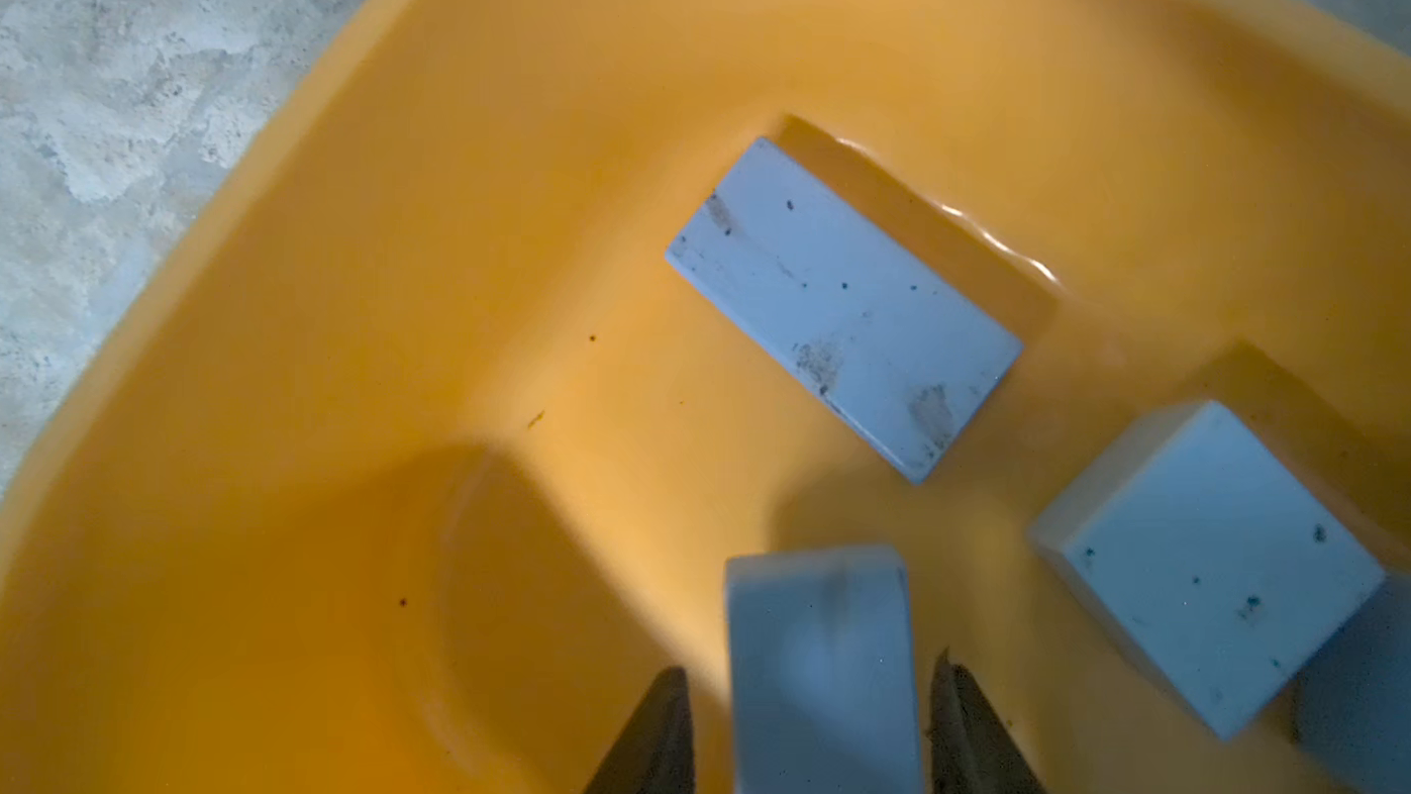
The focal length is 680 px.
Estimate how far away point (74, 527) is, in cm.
9.0
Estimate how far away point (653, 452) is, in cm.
13.0
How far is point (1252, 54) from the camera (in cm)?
7.7
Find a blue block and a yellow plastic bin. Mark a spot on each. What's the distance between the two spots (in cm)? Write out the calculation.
Blue block: at (877, 334), depth ≈ 11.4 cm
Yellow plastic bin: at (399, 478), depth ≈ 13.2 cm
Gap across the image ≈ 9.4 cm
Depth gap = 13.2 - 11.4 = 1.8 cm
Straight-line distance = √(gap across the image² + depth gap²) = √(9.4² + 1.8²) = 9.6 cm
